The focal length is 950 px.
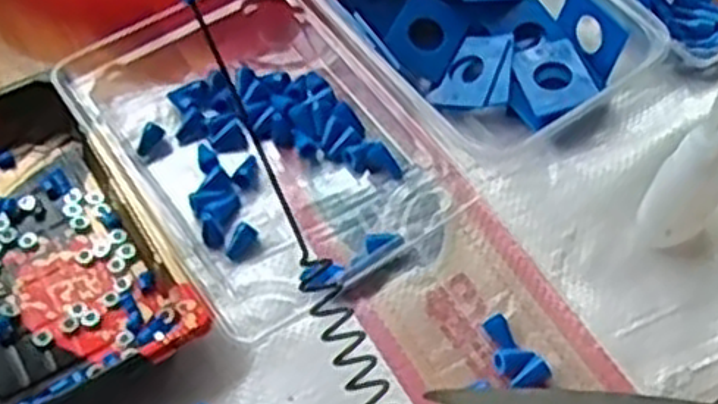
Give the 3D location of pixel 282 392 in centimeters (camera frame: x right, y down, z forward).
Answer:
(-2.9, 7.5, 37.8)

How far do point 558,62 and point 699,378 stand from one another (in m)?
0.160

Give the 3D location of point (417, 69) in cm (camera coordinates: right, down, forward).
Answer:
(2.8, -6.3, 45.6)

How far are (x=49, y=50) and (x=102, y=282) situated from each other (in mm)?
150

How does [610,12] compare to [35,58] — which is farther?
[35,58]

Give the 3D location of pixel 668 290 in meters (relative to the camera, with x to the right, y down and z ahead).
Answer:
(0.128, 0.037, 0.383)

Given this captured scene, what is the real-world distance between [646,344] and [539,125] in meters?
0.116

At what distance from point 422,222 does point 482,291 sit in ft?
0.138

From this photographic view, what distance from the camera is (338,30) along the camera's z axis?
44.9cm

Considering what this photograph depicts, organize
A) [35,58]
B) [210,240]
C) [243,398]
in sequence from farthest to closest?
1. [35,58]
2. [210,240]
3. [243,398]

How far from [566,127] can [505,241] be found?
0.070 metres

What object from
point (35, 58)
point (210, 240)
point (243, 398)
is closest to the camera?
point (243, 398)

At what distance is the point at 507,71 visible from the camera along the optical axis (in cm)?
44.1

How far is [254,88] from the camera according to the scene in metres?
0.457

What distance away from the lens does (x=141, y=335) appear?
0.395 m

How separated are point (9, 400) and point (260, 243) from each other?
0.114 meters

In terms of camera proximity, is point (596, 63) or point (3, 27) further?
point (3, 27)

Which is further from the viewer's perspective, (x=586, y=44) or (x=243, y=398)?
(x=586, y=44)

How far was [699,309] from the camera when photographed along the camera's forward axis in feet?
1.234

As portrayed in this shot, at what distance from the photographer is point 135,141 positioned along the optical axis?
0.448 m

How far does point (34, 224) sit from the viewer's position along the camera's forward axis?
43.2 cm

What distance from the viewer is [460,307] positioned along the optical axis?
1.272ft

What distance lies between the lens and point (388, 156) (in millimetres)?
431
